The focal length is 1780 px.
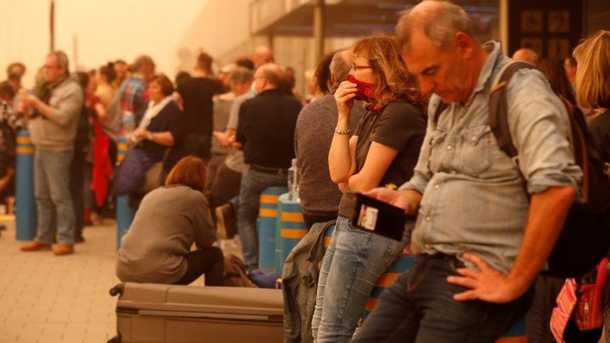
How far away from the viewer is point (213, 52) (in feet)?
133

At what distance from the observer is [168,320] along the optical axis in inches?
399

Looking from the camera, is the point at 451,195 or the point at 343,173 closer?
the point at 451,195

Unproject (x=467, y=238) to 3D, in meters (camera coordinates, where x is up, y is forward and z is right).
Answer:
(-0.20, 5.24, 0.48)

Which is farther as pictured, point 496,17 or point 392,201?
point 496,17

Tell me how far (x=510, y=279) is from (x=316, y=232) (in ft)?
13.3

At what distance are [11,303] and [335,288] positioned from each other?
6.88 meters

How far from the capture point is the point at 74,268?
1740 cm

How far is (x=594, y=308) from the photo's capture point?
867 cm

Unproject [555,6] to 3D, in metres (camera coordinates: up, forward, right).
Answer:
(2.00, 21.62, 3.05)

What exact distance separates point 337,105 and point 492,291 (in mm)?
3083

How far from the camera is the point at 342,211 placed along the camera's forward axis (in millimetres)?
7882

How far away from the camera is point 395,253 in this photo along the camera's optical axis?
772cm

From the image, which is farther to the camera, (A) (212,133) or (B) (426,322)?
(A) (212,133)

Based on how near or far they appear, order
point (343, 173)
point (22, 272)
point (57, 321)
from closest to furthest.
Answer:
point (343, 173) < point (57, 321) < point (22, 272)

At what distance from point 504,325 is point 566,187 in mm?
592

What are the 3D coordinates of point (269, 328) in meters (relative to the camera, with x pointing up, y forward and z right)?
(-0.89, 10.09, -0.20)

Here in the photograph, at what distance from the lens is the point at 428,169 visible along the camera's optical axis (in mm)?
5855

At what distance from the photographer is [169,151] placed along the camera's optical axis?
58.8 feet

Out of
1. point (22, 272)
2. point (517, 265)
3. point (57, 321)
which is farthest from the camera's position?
point (22, 272)

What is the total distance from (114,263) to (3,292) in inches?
111

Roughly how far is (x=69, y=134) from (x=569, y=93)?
9.10m

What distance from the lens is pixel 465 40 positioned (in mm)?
5279
